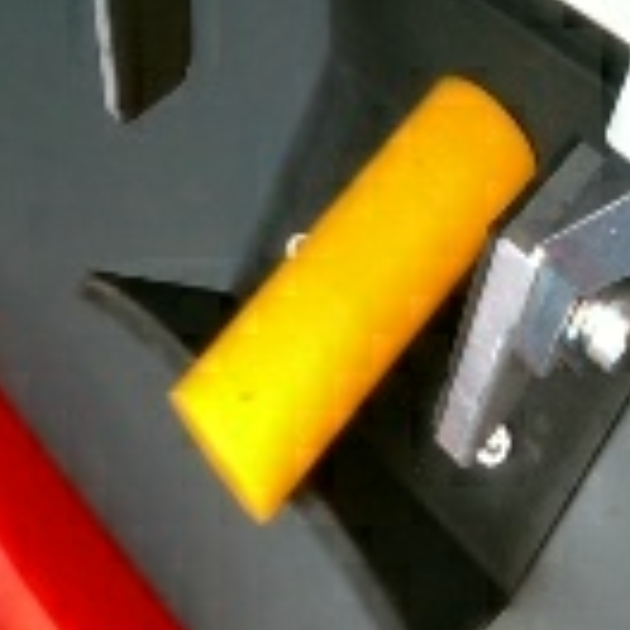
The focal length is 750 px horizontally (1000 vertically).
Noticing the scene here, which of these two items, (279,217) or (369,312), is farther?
(279,217)

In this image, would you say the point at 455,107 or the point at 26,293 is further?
the point at 26,293

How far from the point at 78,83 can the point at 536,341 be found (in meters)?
0.247

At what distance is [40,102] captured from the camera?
0.323 m

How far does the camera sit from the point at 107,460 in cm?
29.7

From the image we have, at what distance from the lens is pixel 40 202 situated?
12.63 inches

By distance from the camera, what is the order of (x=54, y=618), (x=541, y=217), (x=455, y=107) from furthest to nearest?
(x=54, y=618), (x=455, y=107), (x=541, y=217)

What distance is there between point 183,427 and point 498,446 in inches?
4.75

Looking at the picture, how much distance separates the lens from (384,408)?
23.4cm

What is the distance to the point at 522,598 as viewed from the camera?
21.9 centimetres

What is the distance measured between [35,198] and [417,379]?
0.187 metres

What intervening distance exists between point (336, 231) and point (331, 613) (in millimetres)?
106

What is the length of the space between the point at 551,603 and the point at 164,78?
5.93 inches

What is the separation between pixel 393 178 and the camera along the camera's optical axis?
0.196m

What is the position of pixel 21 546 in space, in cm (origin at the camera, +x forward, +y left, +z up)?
(26.0, 10.7, -6.3)

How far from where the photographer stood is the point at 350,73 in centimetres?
24.4

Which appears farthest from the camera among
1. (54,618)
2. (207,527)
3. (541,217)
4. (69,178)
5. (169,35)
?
(69,178)

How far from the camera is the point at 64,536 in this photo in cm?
27.7

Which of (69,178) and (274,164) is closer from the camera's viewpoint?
(274,164)

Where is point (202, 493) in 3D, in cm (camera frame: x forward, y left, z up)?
(27.4, 4.2, -5.0)

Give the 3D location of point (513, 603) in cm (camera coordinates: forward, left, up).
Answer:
(22.0, -5.7, -6.3)

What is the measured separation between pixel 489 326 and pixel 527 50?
0.295 ft

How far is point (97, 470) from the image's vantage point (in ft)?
0.981
